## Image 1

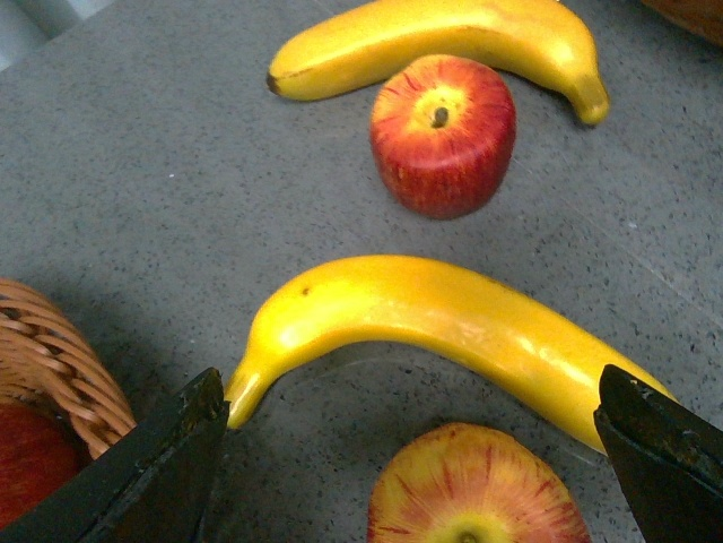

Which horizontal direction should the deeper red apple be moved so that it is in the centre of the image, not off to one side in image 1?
right

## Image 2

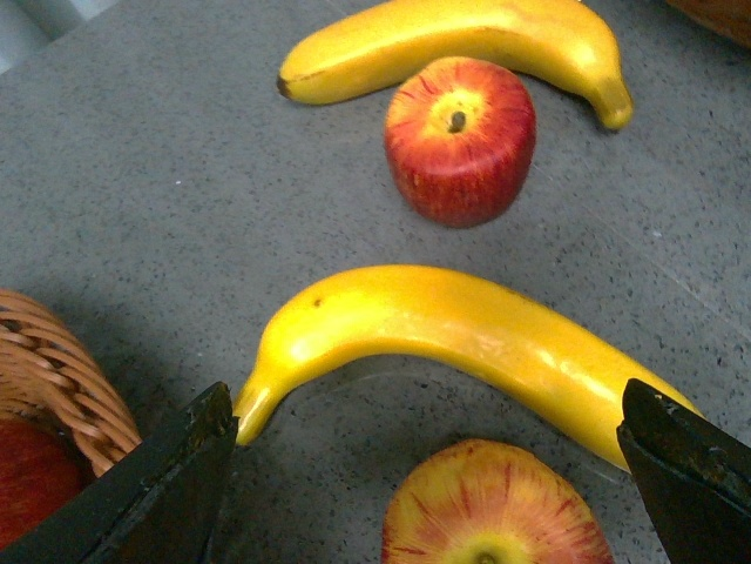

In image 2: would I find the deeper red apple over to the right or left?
left

